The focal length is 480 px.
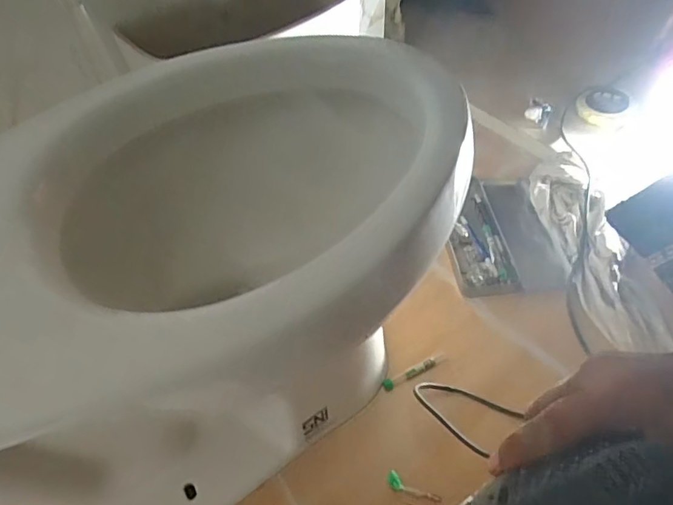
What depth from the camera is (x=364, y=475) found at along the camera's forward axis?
0.627 meters

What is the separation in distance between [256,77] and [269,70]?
0.018 m

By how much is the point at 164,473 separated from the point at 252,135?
0.423 m

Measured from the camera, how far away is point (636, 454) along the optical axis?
0.238 meters

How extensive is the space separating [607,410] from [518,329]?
488 mm

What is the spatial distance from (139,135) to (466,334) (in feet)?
1.711

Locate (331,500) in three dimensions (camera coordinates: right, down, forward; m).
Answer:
(-0.006, 0.314, 0.611)

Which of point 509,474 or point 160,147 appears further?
point 160,147

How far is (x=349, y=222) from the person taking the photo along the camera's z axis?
1.922 ft

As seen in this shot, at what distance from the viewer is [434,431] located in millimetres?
658

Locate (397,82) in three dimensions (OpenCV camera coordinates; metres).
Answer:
(0.061, -0.172, 0.487)

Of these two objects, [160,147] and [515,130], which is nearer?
[160,147]

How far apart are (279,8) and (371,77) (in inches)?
24.88

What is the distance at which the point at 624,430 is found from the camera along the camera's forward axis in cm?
25.1

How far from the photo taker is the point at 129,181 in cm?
54.4

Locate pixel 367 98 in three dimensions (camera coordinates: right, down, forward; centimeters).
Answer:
(3.3, -16.1, 50.4)

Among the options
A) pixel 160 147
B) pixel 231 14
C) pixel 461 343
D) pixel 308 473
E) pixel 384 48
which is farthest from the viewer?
pixel 231 14

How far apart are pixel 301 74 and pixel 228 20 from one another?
401 mm

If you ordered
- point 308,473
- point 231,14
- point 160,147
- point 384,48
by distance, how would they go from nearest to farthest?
point 384,48 → point 160,147 → point 308,473 → point 231,14

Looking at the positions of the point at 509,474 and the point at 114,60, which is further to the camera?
the point at 114,60

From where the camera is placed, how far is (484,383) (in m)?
0.698

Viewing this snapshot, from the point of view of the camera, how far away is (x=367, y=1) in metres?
1.035

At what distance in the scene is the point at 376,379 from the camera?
0.690 m
